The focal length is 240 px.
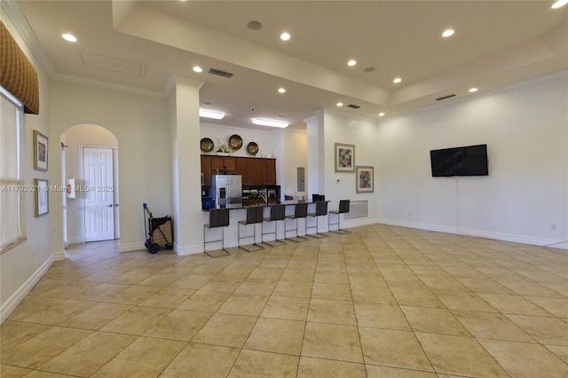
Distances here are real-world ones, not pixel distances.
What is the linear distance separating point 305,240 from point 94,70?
531cm

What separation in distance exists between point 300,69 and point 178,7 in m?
2.32

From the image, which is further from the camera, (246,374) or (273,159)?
(273,159)

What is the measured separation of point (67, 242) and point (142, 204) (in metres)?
2.14

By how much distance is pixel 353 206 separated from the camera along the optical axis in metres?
7.30

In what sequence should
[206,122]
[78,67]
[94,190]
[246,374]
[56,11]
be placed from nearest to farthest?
1. [246,374]
2. [56,11]
3. [78,67]
4. [94,190]
5. [206,122]

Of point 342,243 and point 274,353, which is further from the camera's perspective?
point 342,243

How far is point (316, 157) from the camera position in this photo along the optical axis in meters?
6.89

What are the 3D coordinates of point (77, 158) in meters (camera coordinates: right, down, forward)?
(-4.86, -0.72, 5.70)

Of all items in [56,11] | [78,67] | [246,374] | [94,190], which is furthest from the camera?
[94,190]

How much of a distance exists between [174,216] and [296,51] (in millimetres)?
3997

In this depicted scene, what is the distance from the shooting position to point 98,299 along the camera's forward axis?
2.90 meters

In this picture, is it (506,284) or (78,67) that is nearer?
(506,284)

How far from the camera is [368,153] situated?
7613 millimetres

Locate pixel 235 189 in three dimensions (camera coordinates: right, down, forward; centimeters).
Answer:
(-131, 1, 655)

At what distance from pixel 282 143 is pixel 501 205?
20.8 feet

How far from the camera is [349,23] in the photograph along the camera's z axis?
366 cm

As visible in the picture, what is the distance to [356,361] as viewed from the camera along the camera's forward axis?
1.84 m

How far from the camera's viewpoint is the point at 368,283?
328cm

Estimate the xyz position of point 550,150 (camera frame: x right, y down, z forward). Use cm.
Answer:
(523, -76, 475)

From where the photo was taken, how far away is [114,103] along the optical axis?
15.9 ft

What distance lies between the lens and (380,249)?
192 inches

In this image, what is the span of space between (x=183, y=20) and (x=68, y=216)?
16.7 feet
